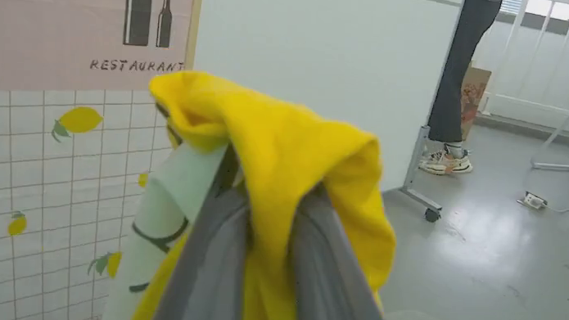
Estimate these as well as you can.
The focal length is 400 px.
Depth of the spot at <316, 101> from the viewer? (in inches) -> 49
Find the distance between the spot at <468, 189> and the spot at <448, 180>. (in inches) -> 5
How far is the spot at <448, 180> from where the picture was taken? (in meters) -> 2.49
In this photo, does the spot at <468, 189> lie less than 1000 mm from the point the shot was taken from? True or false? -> false
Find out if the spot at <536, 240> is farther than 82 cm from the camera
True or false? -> true
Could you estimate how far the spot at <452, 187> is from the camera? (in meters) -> 2.41
